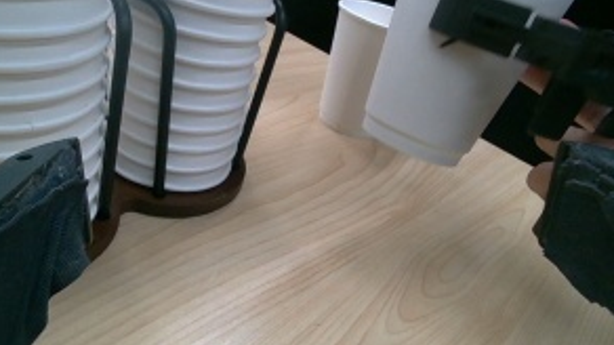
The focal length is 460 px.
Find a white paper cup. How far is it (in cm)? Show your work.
Pixel: (339, 89)
Endpoints: (340, 131), (367, 1)
Size in pixels = √((367 - 340)² + (131 - 1)²) = 133 px
Actual size ≈ 12.6 cm
Depth = focal length × actual size / size in pixels = 460 × 12.6 / 133 = 43.6 cm
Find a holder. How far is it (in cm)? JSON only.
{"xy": [127, 196], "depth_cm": 27.0}
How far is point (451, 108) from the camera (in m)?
0.230
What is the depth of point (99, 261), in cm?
23.9
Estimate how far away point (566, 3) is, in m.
0.211
